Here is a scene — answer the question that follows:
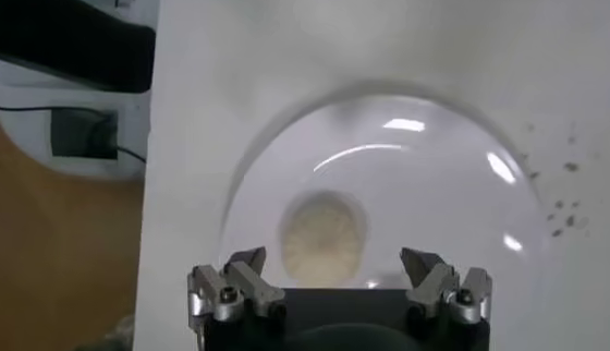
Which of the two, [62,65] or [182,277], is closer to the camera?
[182,277]

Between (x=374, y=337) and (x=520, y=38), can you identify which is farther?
(x=520, y=38)

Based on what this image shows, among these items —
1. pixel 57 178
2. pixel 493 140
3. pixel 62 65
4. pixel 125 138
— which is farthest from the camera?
pixel 57 178

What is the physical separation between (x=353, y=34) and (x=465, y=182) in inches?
7.54

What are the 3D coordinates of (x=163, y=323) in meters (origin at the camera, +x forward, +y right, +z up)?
(0.364, -0.142, -0.148)

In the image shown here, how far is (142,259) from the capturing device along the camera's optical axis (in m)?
0.368

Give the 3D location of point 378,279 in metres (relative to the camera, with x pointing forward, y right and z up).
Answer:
(0.358, 0.074, -0.105)

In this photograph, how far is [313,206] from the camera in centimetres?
35.9

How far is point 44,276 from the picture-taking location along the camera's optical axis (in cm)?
106.6

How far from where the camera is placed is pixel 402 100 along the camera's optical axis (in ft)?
1.101

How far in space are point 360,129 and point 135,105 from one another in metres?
0.715

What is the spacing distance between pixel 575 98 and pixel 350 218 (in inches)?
10.63

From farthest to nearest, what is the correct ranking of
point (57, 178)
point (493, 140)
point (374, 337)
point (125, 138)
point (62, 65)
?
1. point (57, 178)
2. point (125, 138)
3. point (62, 65)
4. point (493, 140)
5. point (374, 337)

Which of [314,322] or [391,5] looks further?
[391,5]

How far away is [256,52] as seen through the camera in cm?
37.3

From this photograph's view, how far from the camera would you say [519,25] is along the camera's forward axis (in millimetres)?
366

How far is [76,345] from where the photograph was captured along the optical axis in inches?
41.56

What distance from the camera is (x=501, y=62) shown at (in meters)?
0.365

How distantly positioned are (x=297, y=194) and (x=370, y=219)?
7.8 cm

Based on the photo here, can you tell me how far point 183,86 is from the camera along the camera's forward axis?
14.75 inches

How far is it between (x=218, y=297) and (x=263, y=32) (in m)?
0.303

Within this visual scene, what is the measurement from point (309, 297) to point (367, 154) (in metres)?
0.220

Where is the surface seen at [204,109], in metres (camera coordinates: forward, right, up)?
(0.373, -0.104, 0.068)
